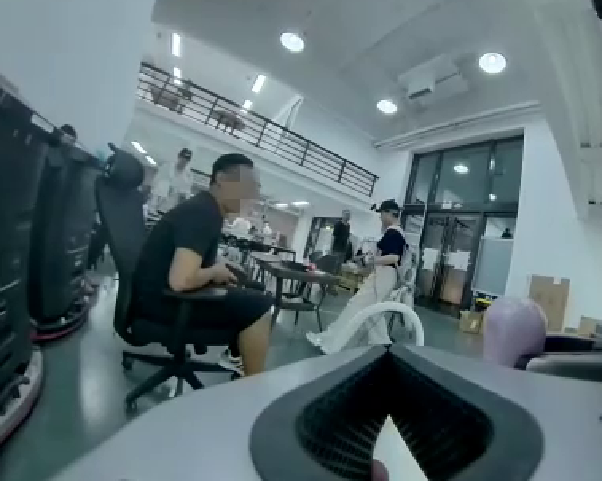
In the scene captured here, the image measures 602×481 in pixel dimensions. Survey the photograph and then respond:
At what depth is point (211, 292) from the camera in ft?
3.174

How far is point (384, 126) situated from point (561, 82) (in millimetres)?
6301

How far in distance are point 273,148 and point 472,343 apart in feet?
19.336

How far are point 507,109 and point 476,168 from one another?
5.104 ft

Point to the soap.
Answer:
(515,330)

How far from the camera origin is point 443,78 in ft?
12.948

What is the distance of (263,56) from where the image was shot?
5.269 meters

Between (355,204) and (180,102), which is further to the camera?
(355,204)

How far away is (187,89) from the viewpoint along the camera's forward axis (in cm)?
516.7

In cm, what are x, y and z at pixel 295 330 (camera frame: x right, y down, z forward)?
(-8.3, 89.4, 241.0)

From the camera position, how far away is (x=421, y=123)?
556.8 centimetres

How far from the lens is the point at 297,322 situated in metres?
2.632

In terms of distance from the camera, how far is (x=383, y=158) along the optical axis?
7.018 m

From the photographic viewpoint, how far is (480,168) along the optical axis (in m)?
4.394

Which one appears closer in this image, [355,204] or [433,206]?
[433,206]

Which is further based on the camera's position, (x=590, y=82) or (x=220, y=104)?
(x=220, y=104)

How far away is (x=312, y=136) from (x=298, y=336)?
17.911 ft

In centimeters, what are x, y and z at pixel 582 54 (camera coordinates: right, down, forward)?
(172.5, -128.7, 60.3)
